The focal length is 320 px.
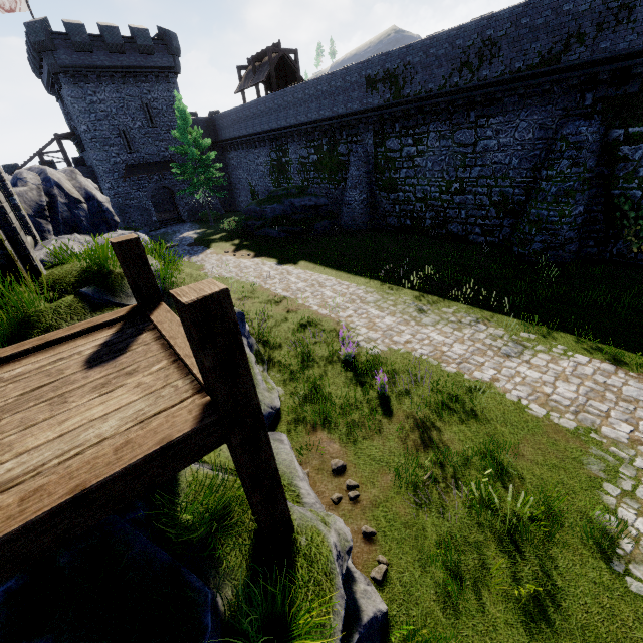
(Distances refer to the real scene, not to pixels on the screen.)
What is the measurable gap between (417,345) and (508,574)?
618 centimetres

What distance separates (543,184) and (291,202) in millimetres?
16606

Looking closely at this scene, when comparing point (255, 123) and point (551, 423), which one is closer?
point (551, 423)

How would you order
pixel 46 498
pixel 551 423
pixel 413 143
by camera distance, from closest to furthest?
pixel 46 498 → pixel 551 423 → pixel 413 143

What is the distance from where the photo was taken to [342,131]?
78.8ft

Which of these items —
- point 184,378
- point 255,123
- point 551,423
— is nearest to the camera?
point 184,378

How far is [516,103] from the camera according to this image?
15234mm

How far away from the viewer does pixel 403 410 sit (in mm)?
7797

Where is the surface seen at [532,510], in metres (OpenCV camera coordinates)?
(3.61, 3.23, 5.49)

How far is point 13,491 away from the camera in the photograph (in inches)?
92.1

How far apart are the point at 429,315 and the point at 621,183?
1044cm

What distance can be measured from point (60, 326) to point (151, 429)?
3.63 meters

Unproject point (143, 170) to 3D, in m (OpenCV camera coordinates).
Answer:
(-18.24, -15.46, 32.88)

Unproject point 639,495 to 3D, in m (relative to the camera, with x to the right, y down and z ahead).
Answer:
(5.45, 2.99, 5.51)

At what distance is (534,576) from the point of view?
4.71 metres

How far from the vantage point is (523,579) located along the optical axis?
469 centimetres

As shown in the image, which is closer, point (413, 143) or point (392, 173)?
point (413, 143)

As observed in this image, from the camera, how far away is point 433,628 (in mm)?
3980

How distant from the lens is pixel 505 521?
17.7 ft

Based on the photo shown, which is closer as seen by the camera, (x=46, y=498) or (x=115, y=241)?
(x=46, y=498)

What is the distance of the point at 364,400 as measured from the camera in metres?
8.24

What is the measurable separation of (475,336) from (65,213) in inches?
586

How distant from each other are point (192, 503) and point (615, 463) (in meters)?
7.43
